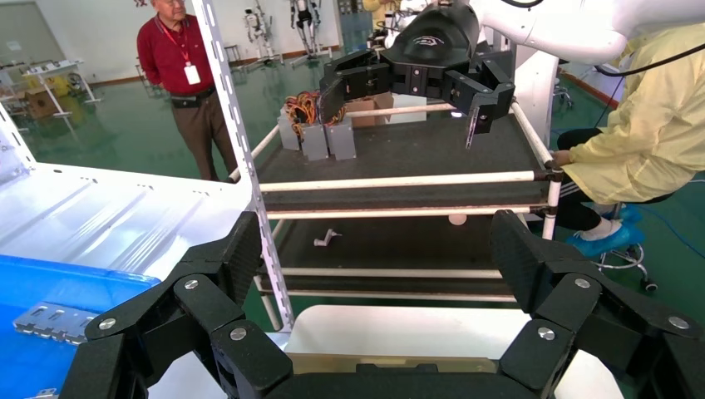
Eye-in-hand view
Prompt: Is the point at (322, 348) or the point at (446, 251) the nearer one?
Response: the point at (322, 348)

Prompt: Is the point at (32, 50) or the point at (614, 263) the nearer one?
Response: the point at (614, 263)

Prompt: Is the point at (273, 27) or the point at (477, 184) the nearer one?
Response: the point at (477, 184)

